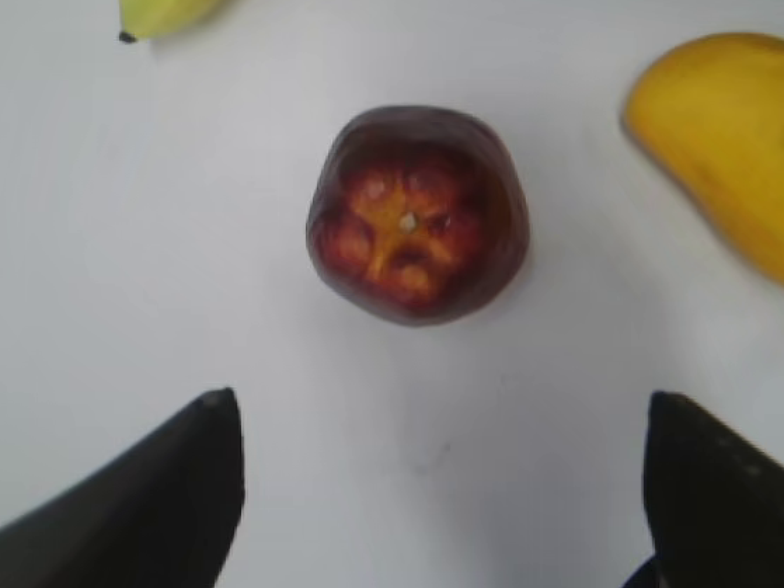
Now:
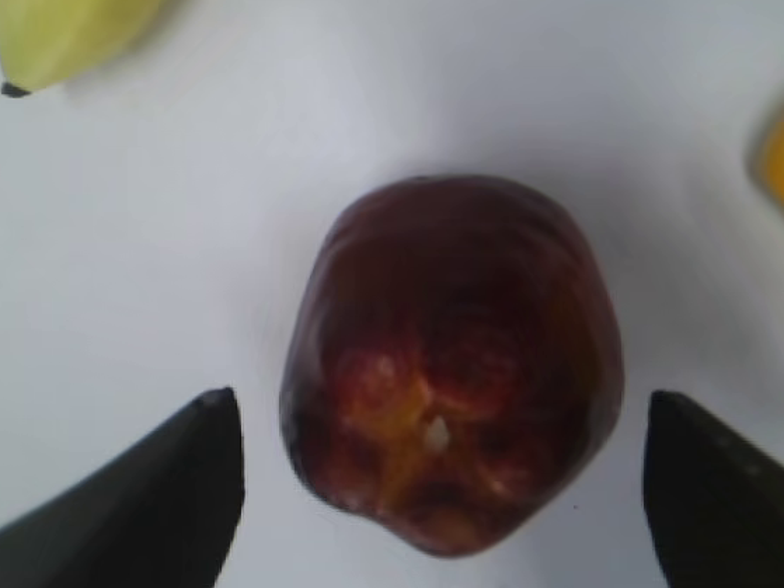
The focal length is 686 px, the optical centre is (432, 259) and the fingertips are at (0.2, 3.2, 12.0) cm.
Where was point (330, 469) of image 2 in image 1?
[343, 238]
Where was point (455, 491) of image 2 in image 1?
[419, 257]
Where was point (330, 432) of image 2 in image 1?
[344, 218]
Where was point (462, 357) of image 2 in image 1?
[425, 176]
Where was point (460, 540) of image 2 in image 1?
[421, 288]
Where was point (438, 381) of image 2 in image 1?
[410, 191]
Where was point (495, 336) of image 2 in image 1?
[446, 166]
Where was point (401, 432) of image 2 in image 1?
[387, 222]
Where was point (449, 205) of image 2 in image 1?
[411, 110]
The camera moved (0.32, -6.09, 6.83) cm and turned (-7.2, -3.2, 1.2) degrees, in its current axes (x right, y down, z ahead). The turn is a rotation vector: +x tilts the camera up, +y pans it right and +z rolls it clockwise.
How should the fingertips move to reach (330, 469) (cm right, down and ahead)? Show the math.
In image 1: (343, 238)
Lens distortion: small
Corrected for the turn = (343, 238) rotated by (7.2, 3.2, -1.2) degrees = (380, 153)
Disparity in y = 153 - 469 = -316 px
Pixels from centre = 153 - 259 = -106 px
Depth = (focal length * move down - pixels from centre * move ahead) / disparity = (686 * (-6.09) - (-106) * 6.83) / (-316) = (-4177.74 - (-723.98)) / (-316) = -3453.76 / (-316) = 10.9 cm
Right of the camera = (x - centre x) * depth / focal length = (330 - 432) * 10.9 / 686 = -1.6 cm
Down from the camera = (y - centre y) * depth / focal length = (469 - 259) * 10.9 / 686 = 3.3 cm
From the fingertips = (right, down, depth) - fingertips = (-1.6, 3.3, 10.9) - (0.2, 3.2, 12.0) = (-1.8, 0.1, -1.1) cm
Is that point where the fingertips would close? yes
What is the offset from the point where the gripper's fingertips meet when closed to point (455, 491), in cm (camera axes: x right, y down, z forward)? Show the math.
In image 1: (419, 257)
Lens distortion: small
Corrected for the turn = (419, 257) rotated by (7.2, 3.2, -1.2) degrees = (456, 170)
Disparity in y = 170 - 491 = -321 px
Pixels from centre = 170 - 259 = -89 px
Depth = (focal length * move down - pixels from centre * move ahead) / disparity = (686 * (-6.09) - (-89) * 6.83) / (-321) = (-4177.74 - (-607.87)) / (-321) = -3569.87 / (-321) = 11.1 cm
Right of the camera = (x - centre x) * depth / focal length = (455 - 432) * 11.1 / 686 = 0.4 cm
Down from the camera = (y - centre y) * depth / focal length = (491 - 259) * 11.1 / 686 = 3.8 cm
From the fingertips = (right, down, depth) - fingertips = (0.4, 3.8, 11.1) - (0.2, 3.2, 12.0) = (0.2, 0.6, -0.9) cm
Is that point where the fingertips would close? yes
